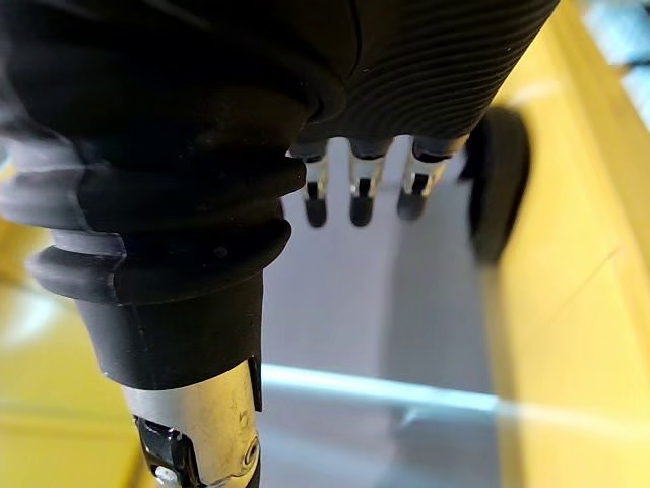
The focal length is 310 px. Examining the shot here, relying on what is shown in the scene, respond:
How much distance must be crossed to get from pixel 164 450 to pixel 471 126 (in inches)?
5.26

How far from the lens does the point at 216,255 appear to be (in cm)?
8.0

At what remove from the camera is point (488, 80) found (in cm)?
8.3

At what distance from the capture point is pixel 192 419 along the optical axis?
0.086 metres

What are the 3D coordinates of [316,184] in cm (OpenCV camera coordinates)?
(-0.1, -3.9, 16.8)

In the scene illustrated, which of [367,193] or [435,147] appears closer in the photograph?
[435,147]

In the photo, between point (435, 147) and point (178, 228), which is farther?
point (435, 147)

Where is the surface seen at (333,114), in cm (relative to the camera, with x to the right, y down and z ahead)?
(0.4, -3.6, 7.9)

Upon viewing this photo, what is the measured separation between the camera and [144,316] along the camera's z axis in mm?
77

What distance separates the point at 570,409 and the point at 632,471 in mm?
73

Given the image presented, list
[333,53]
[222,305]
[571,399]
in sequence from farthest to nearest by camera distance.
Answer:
[571,399] → [222,305] → [333,53]

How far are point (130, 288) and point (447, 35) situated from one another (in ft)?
0.290

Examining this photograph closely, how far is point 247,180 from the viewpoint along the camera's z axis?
0.065 m

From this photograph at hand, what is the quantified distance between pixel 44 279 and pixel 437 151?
13.0 cm

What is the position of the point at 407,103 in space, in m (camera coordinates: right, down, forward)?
(0.025, -0.041, 0.084)

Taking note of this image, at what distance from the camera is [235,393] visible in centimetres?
9.5

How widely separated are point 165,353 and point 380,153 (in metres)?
0.115

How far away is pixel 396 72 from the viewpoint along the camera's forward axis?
7.3cm

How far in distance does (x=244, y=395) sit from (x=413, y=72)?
10.2cm

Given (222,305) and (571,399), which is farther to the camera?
(571,399)

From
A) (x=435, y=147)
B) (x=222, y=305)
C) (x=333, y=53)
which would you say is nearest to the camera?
(x=333, y=53)

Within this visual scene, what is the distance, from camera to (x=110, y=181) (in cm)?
5.4

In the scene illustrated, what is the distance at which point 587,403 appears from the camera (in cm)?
21.0
